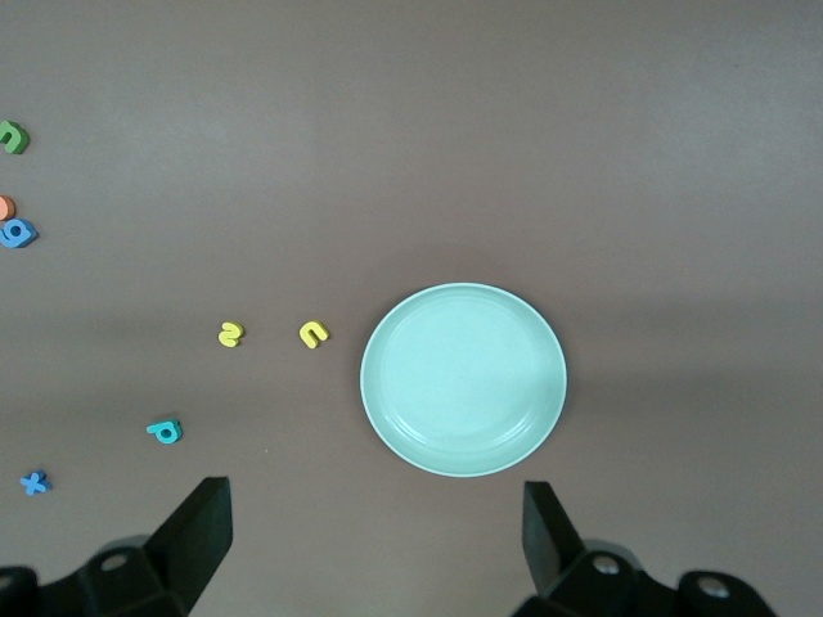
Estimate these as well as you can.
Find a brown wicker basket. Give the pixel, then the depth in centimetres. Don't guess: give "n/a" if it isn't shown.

n/a

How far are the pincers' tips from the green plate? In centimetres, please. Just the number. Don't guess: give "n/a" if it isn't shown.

34

